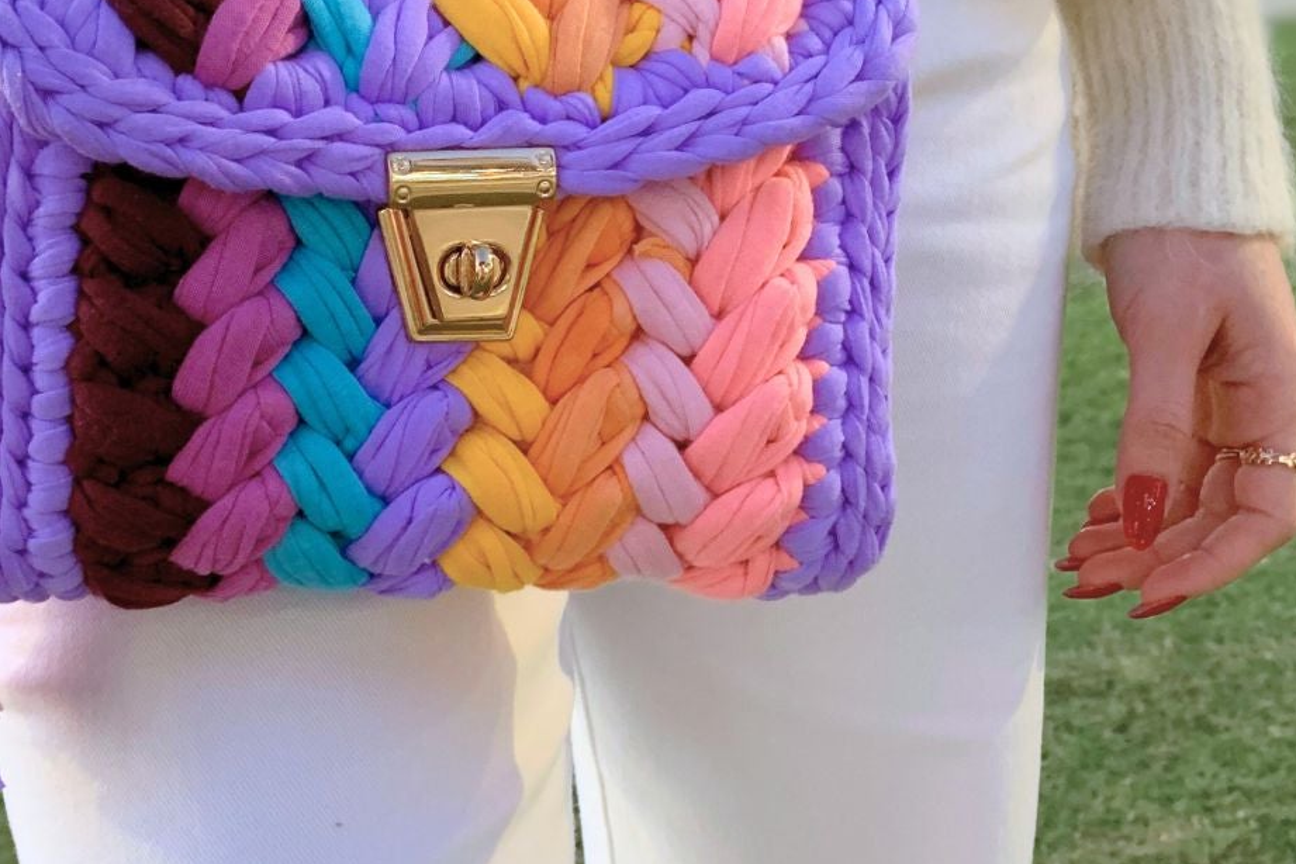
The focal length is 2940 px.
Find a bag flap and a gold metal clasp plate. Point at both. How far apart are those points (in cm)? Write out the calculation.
Bag flap: pixel (442, 23), depth ≈ 62.4 cm
Gold metal clasp plate: pixel (465, 239), depth ≈ 62.2 cm
Gap across the image ≈ 4.6 cm
Depth gap = 62.4 − 62.2 = 0.2 cm
Total distance = √(gap across the image² + depth gap²) = √(4.6² + 0.2²) = 4.6 cm
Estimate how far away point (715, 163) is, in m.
0.634
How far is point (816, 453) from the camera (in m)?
0.659
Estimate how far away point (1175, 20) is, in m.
0.854
